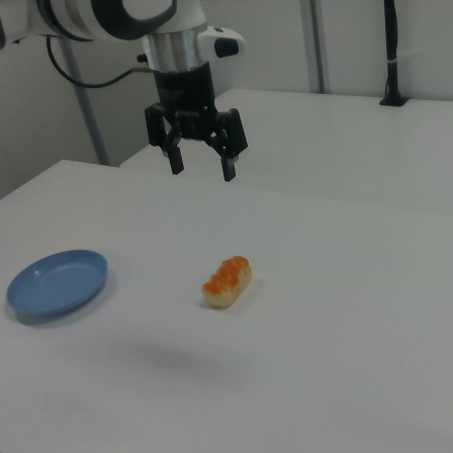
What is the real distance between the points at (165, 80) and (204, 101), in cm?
5.8
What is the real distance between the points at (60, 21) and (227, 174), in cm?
28.8
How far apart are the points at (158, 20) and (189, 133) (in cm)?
18.5
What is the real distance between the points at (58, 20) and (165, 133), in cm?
23.9
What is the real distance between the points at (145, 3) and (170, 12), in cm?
4.4
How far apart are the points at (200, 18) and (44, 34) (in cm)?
18.8
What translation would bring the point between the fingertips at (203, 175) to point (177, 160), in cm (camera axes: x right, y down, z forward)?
-4.0, -2.3, 0.7
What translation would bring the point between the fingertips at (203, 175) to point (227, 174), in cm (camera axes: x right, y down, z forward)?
3.9, 0.1, -3.4
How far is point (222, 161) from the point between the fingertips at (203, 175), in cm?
5.8
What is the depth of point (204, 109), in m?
0.831
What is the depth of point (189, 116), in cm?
84.7
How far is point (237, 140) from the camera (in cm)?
85.7
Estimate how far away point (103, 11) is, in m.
0.663
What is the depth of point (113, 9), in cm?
66.5
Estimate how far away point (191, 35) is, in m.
0.770
